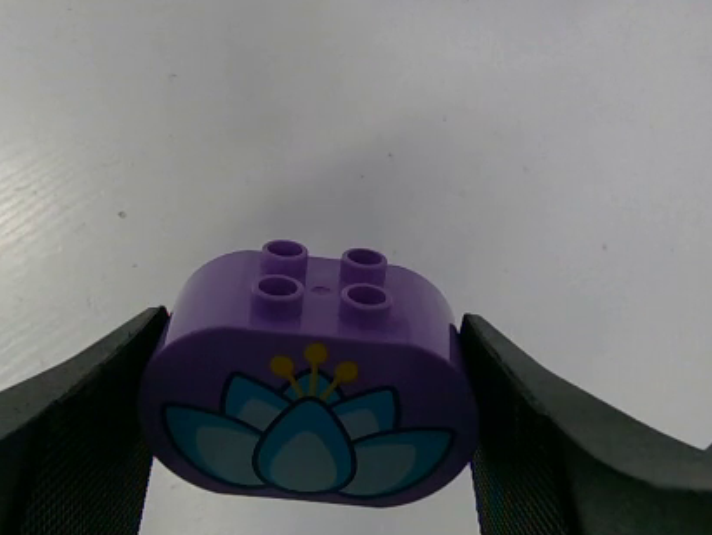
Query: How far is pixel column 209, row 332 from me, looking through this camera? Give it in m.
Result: Approximately 0.111 metres.
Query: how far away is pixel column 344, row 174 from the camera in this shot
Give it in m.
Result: Around 0.318 metres.
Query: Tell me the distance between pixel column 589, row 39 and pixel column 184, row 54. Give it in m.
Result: About 0.208 metres, straight-line.
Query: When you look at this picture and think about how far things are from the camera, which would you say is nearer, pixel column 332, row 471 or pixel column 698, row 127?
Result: Looks like pixel column 332, row 471.
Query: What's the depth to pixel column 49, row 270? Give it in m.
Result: 0.282 metres or so.
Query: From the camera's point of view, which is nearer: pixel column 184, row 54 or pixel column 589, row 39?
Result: Pixel column 184, row 54 is closest.
